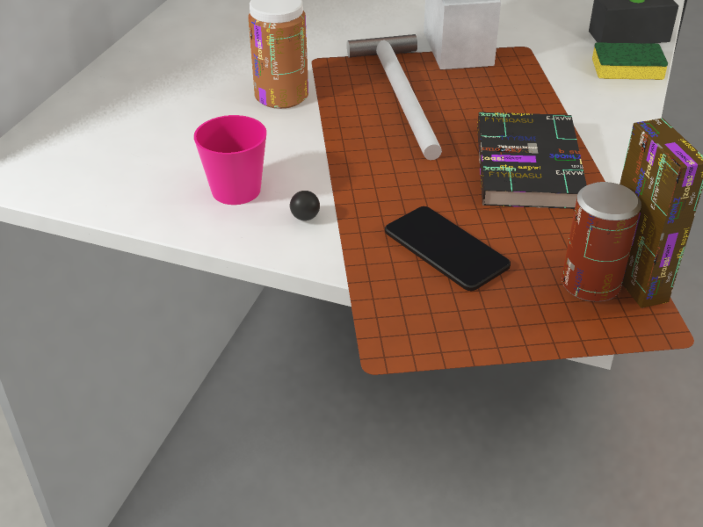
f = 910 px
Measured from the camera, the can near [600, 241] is 3 feet away.
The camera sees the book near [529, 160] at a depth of 4 feet.
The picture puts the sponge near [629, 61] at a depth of 5 feet.
